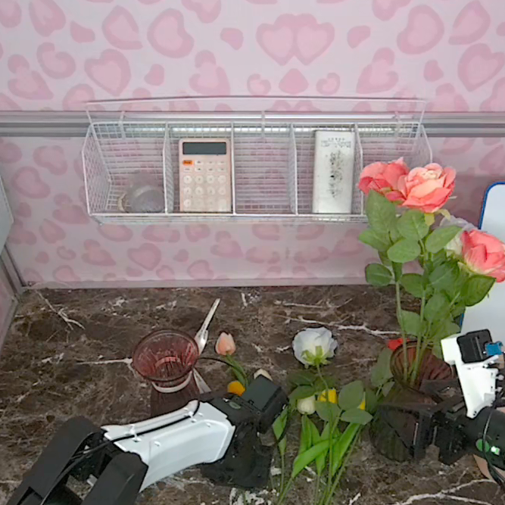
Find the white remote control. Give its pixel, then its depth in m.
(334, 161), 0.938 m
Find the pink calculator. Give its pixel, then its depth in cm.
(204, 164), 95.4 cm
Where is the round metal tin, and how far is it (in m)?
(143, 199), 0.950 m
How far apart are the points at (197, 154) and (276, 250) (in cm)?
31.7
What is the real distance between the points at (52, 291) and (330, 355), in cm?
61.4
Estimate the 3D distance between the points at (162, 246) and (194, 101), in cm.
32.9
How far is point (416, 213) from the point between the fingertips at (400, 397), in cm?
23.3
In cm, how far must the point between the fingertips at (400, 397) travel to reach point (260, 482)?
25.7
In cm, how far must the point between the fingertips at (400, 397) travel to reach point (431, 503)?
29.8
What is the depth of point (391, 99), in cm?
96.2
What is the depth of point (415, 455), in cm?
63.6
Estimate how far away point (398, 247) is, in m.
0.76
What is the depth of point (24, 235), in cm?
117.9
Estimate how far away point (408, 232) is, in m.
0.74
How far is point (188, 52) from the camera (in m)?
0.91
